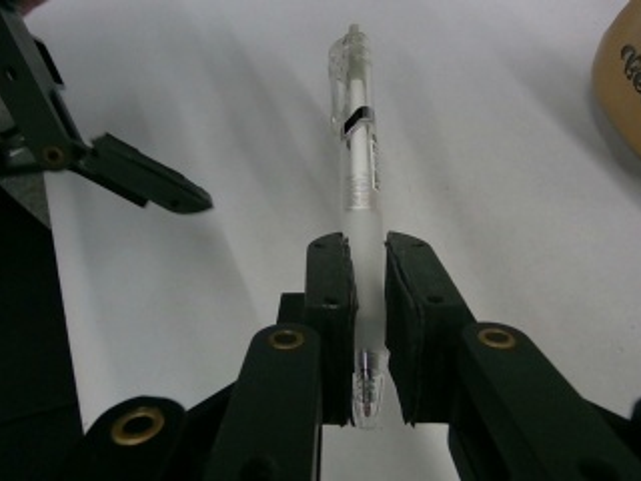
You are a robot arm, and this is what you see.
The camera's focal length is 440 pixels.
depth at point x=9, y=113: 14.0 centimeters.
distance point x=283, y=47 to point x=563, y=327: 19.9 centimeters.
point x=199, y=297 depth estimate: 19.2 centimeters.
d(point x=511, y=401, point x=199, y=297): 15.8 centimeters.
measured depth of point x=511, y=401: 5.6 centimeters.
